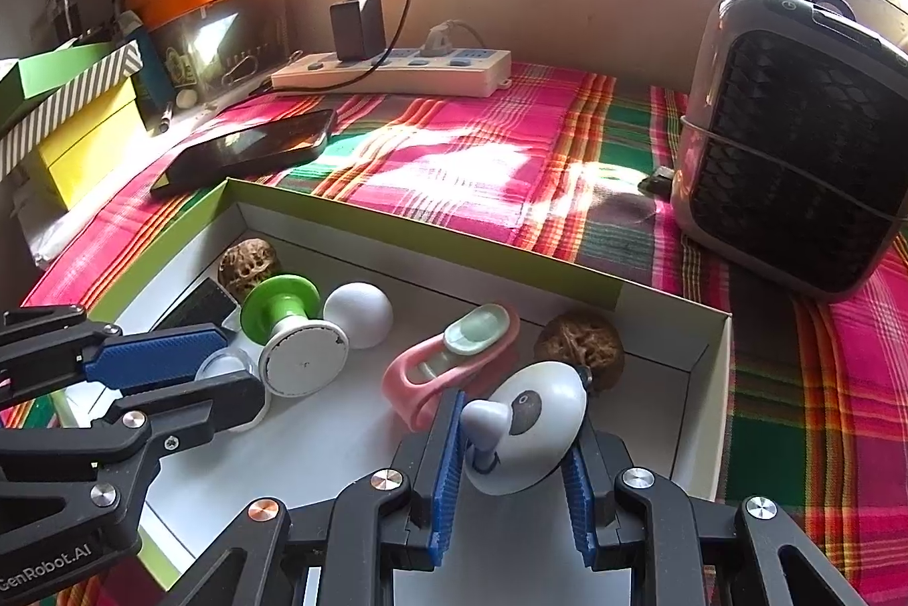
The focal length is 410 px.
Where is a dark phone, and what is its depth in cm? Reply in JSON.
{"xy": [277, 145], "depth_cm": 24.9}
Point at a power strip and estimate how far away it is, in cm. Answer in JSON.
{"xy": [478, 73], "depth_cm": 30.4}
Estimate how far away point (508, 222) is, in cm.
20.3
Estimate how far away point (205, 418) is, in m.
0.091
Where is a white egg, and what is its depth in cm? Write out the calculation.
Position in the image: (359, 309)
Edge pixels: (342, 330), (384, 292)
Apparent size = sqrt((384 - 342)**2 + (330 - 292)**2) = 57 px
Actual size ~ 2.0 cm
Distance from the camera = focal length * actual size / apparent size = 410 * 2.0 / 57 = 14.4 cm
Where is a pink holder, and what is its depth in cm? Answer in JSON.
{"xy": [415, 402], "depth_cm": 11.8}
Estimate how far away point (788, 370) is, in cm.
14.6
